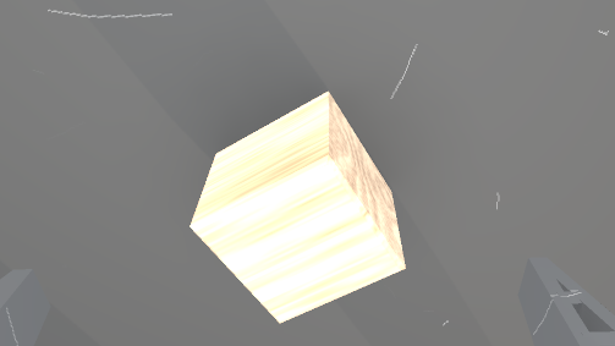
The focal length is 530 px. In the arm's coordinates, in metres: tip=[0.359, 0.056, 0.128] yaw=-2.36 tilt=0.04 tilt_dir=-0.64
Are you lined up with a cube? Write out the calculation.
Cube: at (300, 212)
Where the gripper would land: (293, 201)
Error right in the picture ≈ 0.001 m
Error up in the picture ≈ -0.004 m
Picture right, in the arm's axes = (cos(yaw), sin(yaw)) = (cos(-2.36), sin(-2.36)) = (-0.710, -0.704)
Picture up, in the arm's axes = (-sin(yaw), cos(yaw)) = (0.704, -0.710)
Move = error right × picture right + error up × picture up = 0.001 × (-0.710, -0.704) + (-0.004) × (0.704, -0.710) = (-0.004, 0.002) m
Target = tip + move = (0.359, 0.056) + (-0.004, 0.002) = (0.355, 0.058) m
Distance to move = √((-0.004)² + 0.002²) = 0.004 m
Lined up (within 0.02 m)? 0.004 < 0.02, so yes
